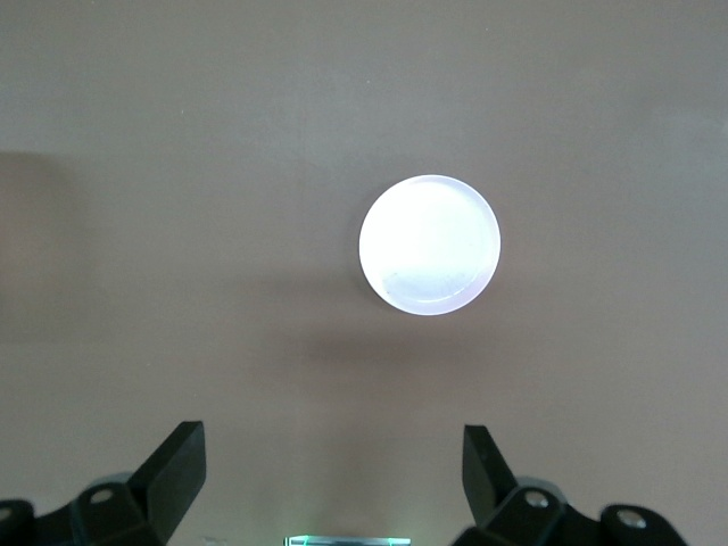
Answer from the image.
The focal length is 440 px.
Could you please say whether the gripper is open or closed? The gripper is open, as its two fingers are clearly apart.
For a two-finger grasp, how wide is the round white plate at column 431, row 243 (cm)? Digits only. 18.7
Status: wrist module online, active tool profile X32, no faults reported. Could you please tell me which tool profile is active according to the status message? The active tool profile is X32.
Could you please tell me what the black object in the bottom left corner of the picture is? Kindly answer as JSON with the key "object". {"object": "gripper finger"}
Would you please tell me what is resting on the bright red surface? The surface is actually a plain greyish colour rather than bright red, and a round white object is on it.
